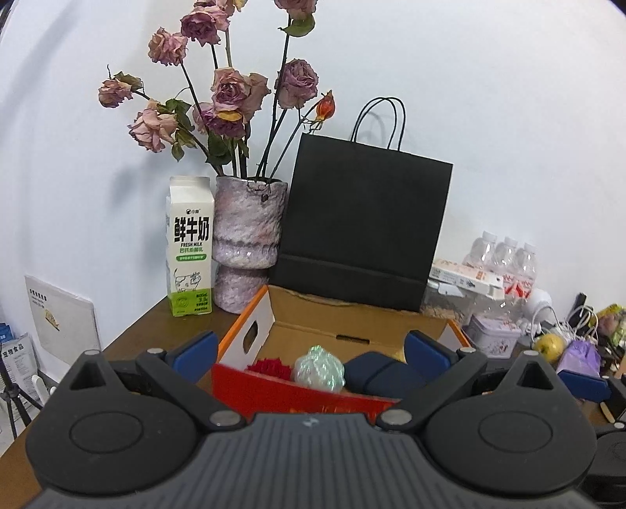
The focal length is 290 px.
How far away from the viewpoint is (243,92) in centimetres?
31.4

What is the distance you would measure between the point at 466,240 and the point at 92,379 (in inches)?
24.98

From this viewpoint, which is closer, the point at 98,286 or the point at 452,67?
the point at 452,67

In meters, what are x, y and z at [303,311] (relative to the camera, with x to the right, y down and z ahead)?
(-0.013, 0.084, 0.485)

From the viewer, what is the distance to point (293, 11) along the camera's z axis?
0.794 ft

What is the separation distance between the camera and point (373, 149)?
42.6 centimetres

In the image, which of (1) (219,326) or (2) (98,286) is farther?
(2) (98,286)

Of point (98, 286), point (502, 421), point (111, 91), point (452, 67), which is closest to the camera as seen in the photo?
point (502, 421)

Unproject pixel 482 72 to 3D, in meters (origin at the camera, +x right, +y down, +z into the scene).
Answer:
(0.367, -0.404, 0.448)

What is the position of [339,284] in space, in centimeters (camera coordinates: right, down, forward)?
(4.5, 3.8, 47.9)

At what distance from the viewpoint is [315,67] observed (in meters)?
0.483

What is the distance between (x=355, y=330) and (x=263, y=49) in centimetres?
57.4

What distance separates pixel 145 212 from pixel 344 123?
475 mm

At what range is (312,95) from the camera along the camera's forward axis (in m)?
0.347

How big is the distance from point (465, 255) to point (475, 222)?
75 mm

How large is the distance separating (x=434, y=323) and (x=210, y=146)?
1.557 feet

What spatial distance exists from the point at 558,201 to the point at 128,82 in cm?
92.7

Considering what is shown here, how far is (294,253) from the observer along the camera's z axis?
1.561ft

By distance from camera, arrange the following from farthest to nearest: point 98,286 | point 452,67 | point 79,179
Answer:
point 98,286, point 79,179, point 452,67

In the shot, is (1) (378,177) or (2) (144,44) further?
(2) (144,44)

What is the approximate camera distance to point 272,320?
1.591 feet

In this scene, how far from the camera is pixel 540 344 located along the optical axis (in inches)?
17.68

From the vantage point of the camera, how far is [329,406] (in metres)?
0.263
